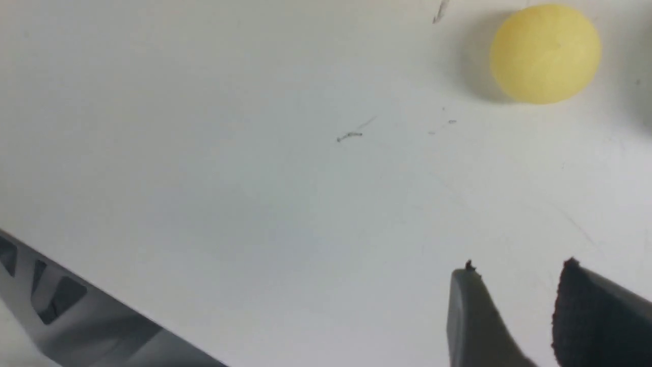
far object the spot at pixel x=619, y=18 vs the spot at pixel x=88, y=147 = spot at pixel x=88, y=147
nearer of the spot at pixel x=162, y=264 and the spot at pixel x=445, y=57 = spot at pixel x=445, y=57
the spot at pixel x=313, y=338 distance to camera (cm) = 30
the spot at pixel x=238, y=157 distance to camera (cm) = 31
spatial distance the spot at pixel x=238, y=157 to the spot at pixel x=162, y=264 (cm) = 9
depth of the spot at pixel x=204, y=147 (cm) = 31
